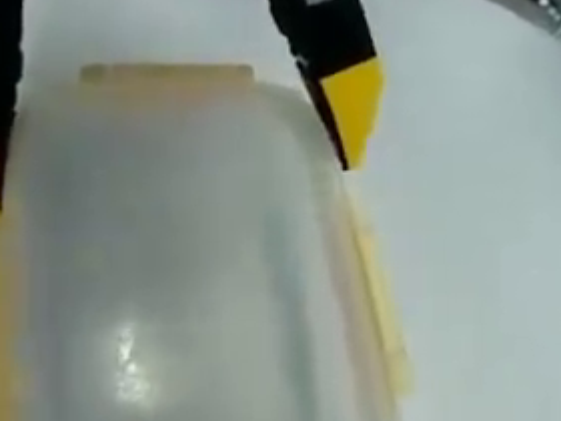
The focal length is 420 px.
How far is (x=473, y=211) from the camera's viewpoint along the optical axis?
0.268 metres

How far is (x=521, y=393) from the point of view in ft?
0.699

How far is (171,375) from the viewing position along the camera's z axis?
4.71 inches

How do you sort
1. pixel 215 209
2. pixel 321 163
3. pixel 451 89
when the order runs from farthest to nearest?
pixel 451 89
pixel 321 163
pixel 215 209

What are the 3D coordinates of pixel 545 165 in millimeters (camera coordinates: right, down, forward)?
(250, -52, 342)

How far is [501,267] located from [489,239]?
0.020 m

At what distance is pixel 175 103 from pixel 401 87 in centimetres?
20.6

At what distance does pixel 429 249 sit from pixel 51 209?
19.8 centimetres

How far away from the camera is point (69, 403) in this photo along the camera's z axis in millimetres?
108

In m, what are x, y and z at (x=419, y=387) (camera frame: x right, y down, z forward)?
(0.073, 0.086, 0.193)

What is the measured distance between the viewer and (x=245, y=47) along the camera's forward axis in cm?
27.5

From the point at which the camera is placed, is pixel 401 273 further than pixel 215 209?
Yes

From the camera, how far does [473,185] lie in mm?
282

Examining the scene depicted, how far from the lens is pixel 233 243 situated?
146mm

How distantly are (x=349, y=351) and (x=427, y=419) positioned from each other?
88mm

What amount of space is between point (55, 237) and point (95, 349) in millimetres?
43

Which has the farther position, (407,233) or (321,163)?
(407,233)

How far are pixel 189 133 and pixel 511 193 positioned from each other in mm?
255

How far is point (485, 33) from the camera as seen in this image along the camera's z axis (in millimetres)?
451

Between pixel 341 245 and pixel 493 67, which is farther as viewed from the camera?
pixel 493 67

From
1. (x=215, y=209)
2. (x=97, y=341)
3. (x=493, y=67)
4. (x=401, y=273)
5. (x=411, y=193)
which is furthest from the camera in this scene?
(x=493, y=67)

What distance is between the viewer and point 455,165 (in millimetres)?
284

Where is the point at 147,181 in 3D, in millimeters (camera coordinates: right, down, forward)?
(-47, -11, 148)
